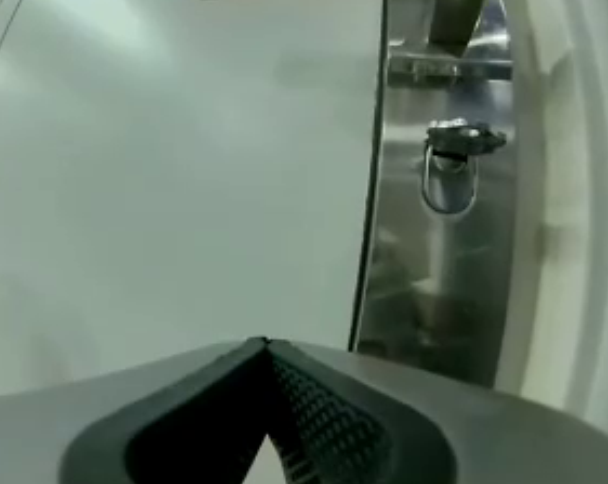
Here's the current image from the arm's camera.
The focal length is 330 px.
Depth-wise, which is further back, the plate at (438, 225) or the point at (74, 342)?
point at (74, 342)
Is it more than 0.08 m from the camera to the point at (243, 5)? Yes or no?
Yes
